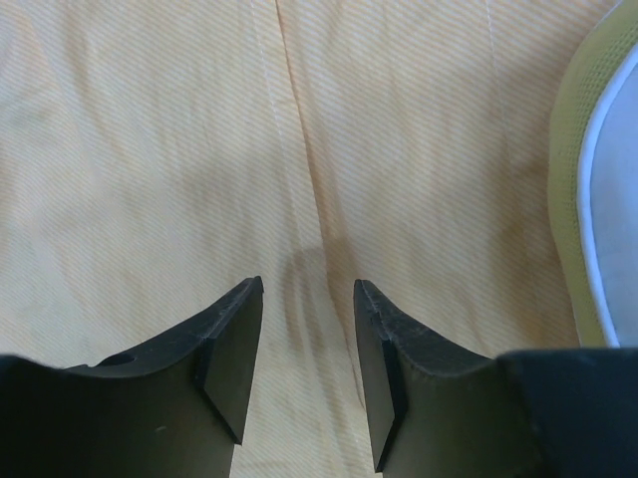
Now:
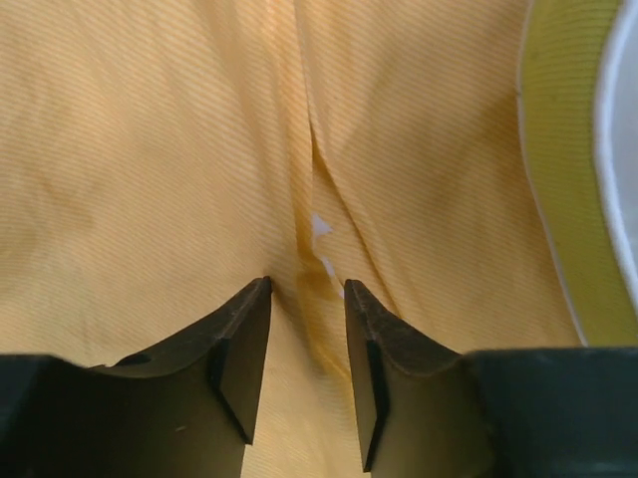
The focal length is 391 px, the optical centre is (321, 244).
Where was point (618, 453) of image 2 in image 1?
on the gripper
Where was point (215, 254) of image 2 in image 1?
hidden
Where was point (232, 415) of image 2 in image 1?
on the gripper
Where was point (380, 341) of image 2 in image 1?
on the gripper
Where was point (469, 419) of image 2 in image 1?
on the gripper
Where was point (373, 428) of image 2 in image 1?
on the gripper
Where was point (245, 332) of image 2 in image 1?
on the gripper
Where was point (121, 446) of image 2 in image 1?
on the gripper
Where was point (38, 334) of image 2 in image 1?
hidden
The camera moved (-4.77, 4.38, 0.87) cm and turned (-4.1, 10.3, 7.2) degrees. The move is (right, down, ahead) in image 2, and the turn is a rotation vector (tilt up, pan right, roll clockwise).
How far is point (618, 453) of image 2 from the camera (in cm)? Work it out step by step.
Same point in image 1: it moves with the camera, so can't triangulate
Depth by eye ≈ 2.9 cm
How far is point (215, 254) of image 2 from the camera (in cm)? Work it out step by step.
Same point in image 1: hidden, so can't triangulate
Depth by eye ≈ 17.9 cm
